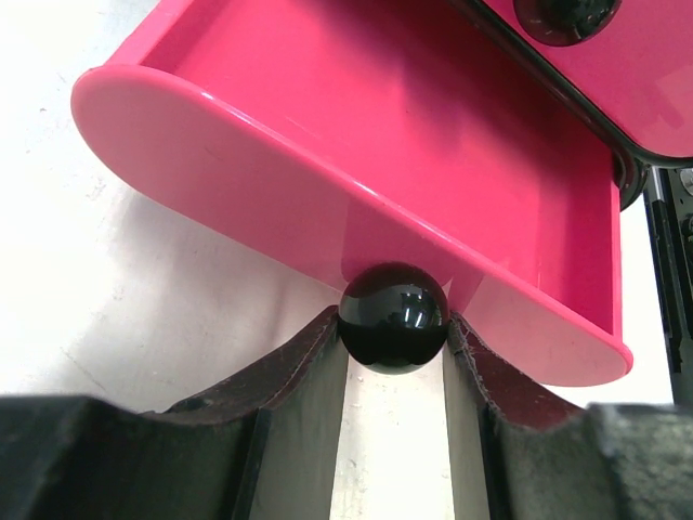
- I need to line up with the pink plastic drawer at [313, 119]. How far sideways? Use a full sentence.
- The left/right gap between the gripper fingers and the pink plastic drawer at [313, 119] measures 3.2 centimeters left.
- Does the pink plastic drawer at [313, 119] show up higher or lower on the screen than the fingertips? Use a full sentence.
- The pink plastic drawer at [313, 119] is higher in the frame.
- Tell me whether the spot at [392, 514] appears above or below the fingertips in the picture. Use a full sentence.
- In the picture, the spot at [392, 514] is below the fingertips.
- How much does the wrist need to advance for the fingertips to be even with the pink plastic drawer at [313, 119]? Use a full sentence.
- Only counting the approach direction, the pink plastic drawer at [313, 119] is forward of the fingertip plane by 6.7 centimeters.
